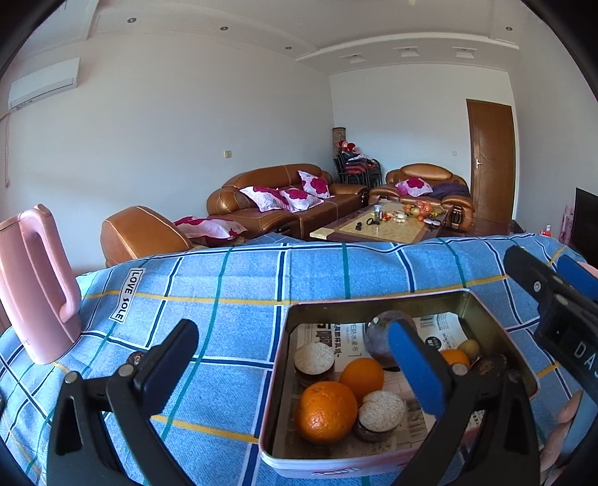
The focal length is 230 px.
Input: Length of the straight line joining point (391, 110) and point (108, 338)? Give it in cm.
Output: 453.8 centimeters.
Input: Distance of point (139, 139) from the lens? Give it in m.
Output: 1.631 meters.
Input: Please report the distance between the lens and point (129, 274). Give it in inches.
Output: 11.8 inches.
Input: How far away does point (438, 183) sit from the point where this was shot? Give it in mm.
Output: 2783 millimeters.
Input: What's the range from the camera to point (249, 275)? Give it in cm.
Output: 28.1 centimeters.
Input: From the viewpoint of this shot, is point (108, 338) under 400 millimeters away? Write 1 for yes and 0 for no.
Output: 1
